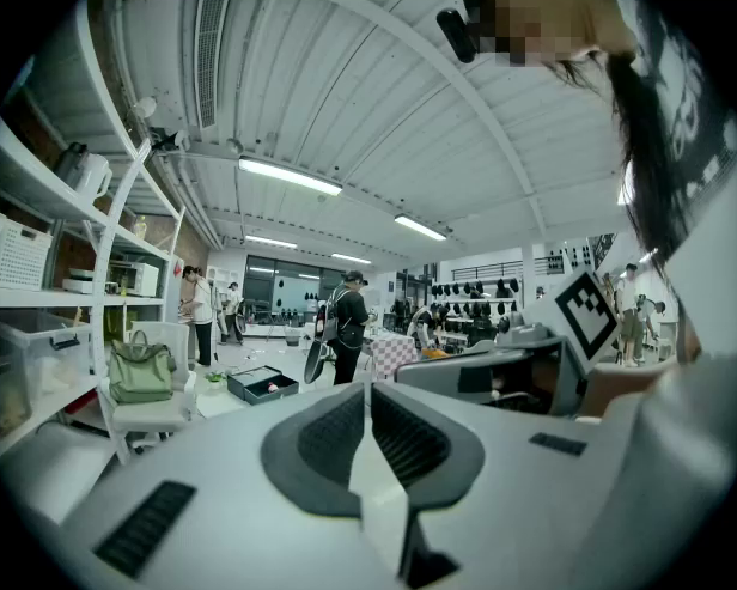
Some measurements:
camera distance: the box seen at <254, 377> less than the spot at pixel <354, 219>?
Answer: yes
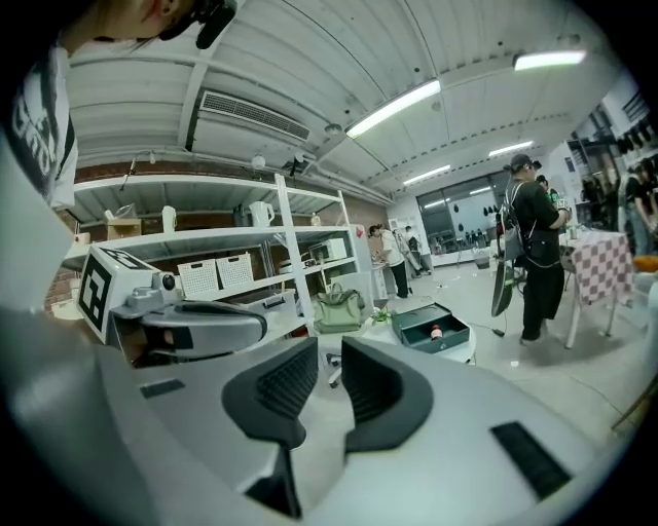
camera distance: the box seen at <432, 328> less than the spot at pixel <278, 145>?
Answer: yes
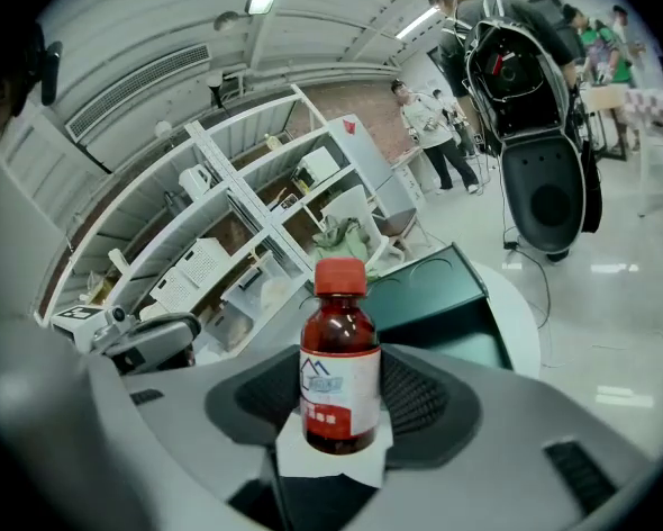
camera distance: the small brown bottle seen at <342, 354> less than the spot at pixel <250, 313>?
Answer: yes
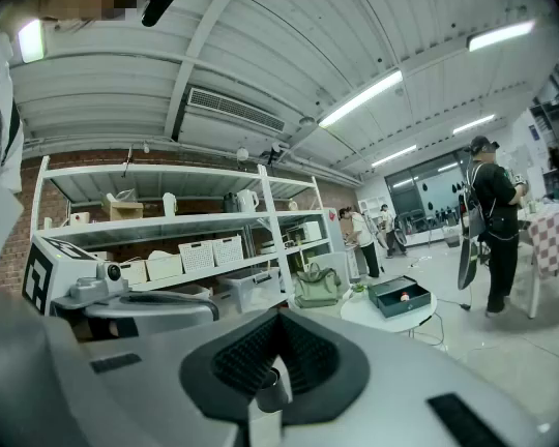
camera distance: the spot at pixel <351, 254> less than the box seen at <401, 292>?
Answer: no
